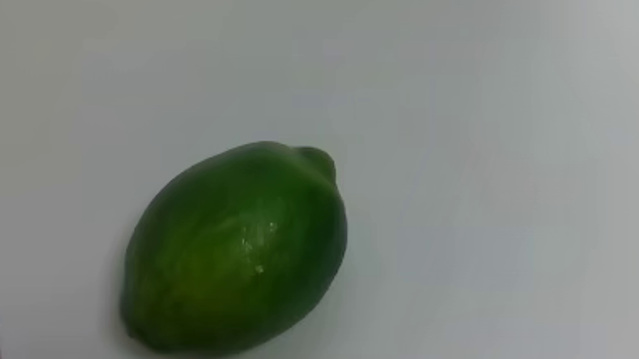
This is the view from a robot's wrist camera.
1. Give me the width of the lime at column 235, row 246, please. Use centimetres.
about 7.6 centimetres
